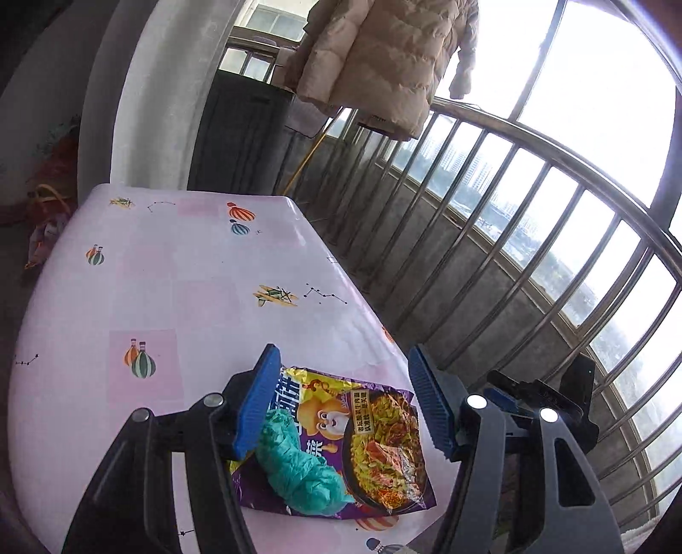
the teal wad at (299,465) distance from viewpoint (cm)	17.6
more remote of pixel (286,151) and pixel (259,169)	pixel (286,151)
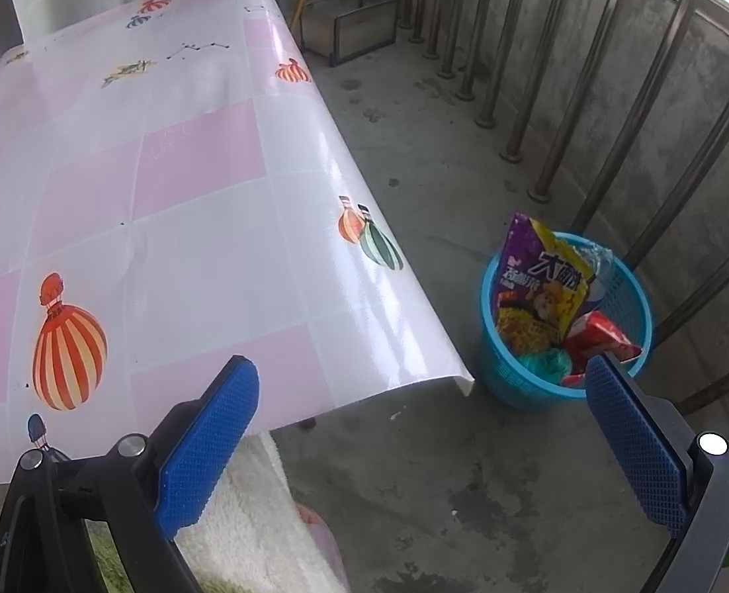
the blue plastic basket at (628,300) distance from viewpoint (cm)	49.2
more remote of the red wrapper at (602,337) and pixel (404,472)	pixel (404,472)
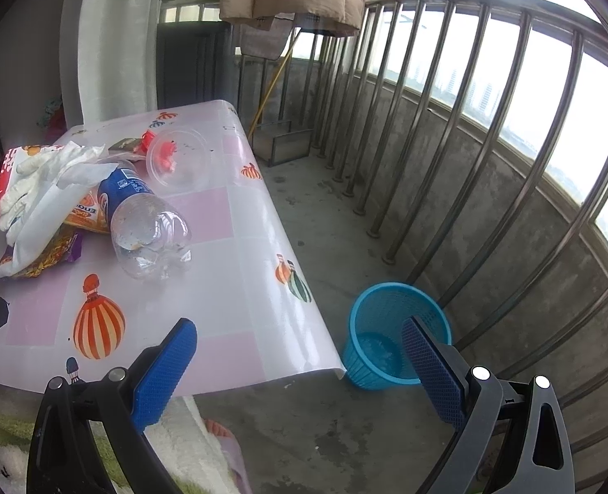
the metal railing at (487,148) distance from viewpoint (cm)	45.4
more remote of the bottle at (142,224) and pixel (109,241)	pixel (109,241)
